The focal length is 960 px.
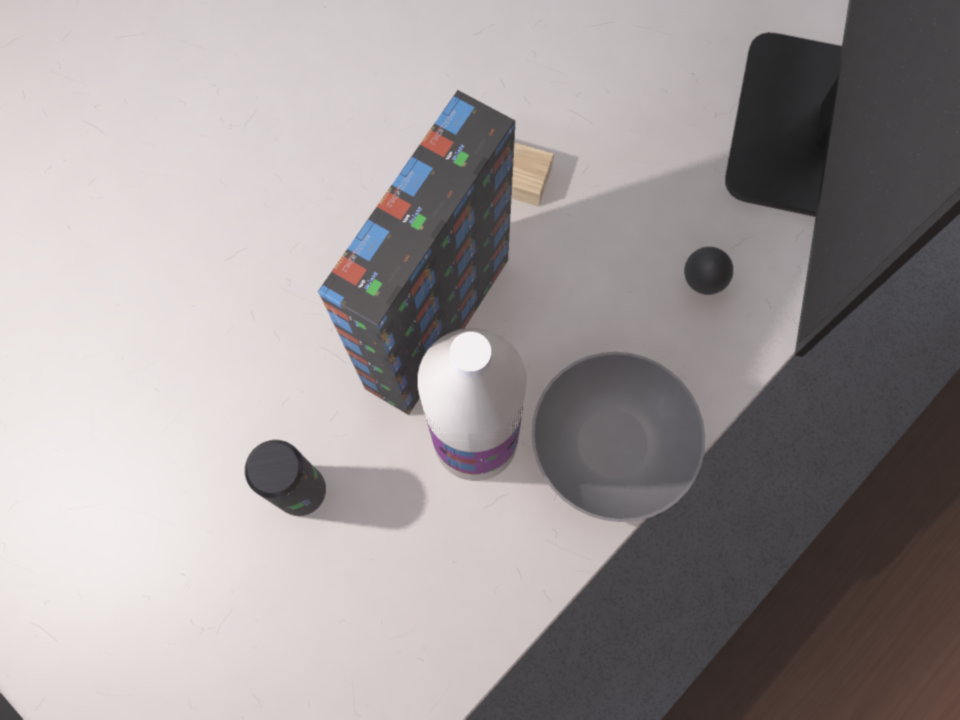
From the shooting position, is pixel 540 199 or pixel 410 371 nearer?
pixel 410 371

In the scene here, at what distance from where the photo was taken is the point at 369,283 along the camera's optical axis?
0.733 meters

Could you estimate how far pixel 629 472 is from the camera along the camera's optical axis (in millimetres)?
984

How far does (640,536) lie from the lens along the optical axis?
171.9 centimetres

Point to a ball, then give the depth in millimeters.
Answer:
(708, 270), 997 millimeters

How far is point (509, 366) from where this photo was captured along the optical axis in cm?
75.1

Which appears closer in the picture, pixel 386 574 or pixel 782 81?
pixel 386 574

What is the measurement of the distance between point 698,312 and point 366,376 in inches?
14.38

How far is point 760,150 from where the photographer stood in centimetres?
108.0

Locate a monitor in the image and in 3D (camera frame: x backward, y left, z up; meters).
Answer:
(868,146), at (-0.826, -0.333, 0.183)

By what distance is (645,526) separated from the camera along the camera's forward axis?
1.724m

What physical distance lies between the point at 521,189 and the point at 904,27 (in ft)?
1.328

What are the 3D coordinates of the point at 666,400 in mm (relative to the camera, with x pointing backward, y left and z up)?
(-985, -191, -41)

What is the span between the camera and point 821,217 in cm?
93.3

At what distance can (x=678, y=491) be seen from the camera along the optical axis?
94.0cm

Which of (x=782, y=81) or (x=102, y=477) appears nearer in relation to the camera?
(x=102, y=477)

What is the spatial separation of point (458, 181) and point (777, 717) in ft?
2.448

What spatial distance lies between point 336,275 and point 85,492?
436 millimetres

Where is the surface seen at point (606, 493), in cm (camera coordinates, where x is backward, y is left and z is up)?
(-97.2, -12.8, -13.5)
